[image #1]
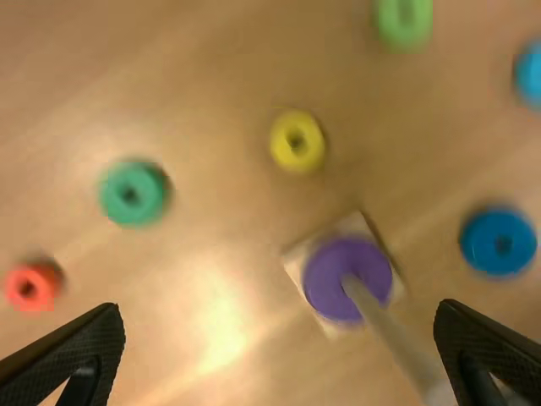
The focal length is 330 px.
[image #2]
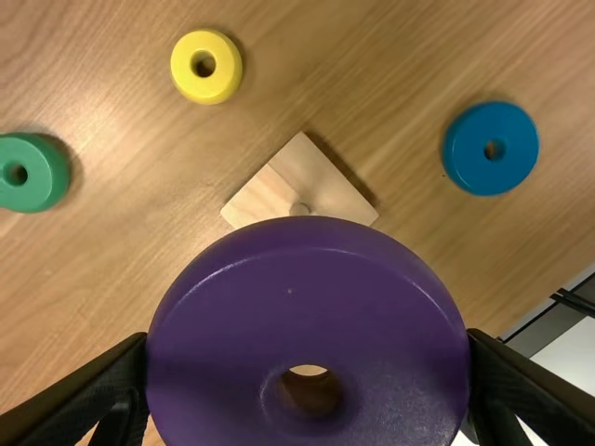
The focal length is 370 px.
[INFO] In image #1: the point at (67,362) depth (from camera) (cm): 6.2
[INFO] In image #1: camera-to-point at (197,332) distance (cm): 31.9
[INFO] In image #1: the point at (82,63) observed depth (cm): 30.5
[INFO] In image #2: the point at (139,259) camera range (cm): 29.1
